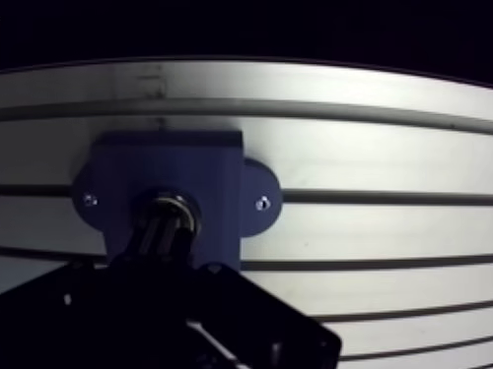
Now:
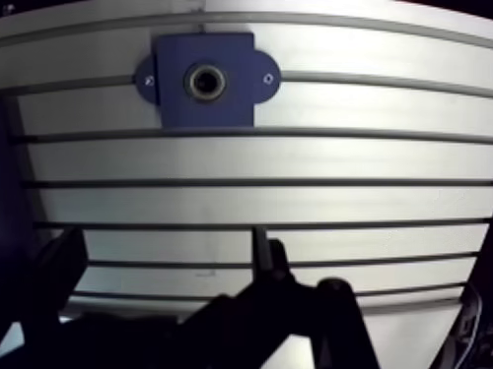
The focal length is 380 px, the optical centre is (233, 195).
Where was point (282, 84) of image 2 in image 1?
[284, 207]
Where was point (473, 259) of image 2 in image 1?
out of view
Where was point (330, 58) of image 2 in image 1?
[355, 170]
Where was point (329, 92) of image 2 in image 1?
[349, 216]
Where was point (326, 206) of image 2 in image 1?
hidden
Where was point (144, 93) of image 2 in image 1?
[83, 214]
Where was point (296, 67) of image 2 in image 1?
[305, 184]
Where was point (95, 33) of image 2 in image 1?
[15, 124]
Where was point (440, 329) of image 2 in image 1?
out of view
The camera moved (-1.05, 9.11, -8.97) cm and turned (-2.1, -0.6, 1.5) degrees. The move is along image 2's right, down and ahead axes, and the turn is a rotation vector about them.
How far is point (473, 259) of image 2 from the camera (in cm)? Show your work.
Same point in image 1: out of view, so can't triangulate
Depth by eye ≈ 40.1 cm
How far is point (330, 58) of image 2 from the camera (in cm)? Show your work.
Same point in image 1: (355, 170)
Lens distortion: too large to triangulate
Depth by eye ≈ 29.4 cm
